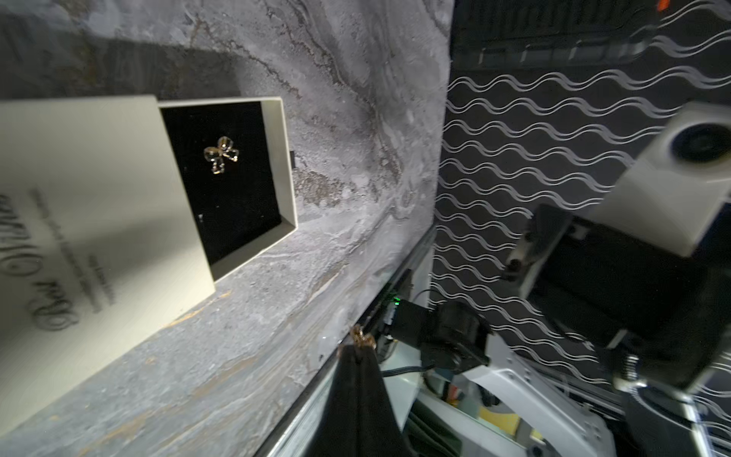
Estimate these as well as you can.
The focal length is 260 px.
<question>The surface at <180, 171> to the surface at <138, 427>, how far?</question>
<answer>around 13.1 cm</answer>
<question>Report the depth value at the surface at <495, 127>.</question>
<answer>around 53.7 cm</answer>
<question>Locate a cream sleeve and estimate the distance from the camera (cm). It may not be in the frame, in which case answer "unknown".</question>
<answer><80, 206>, 7.4 cm</answer>
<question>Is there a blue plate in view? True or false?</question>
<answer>false</answer>
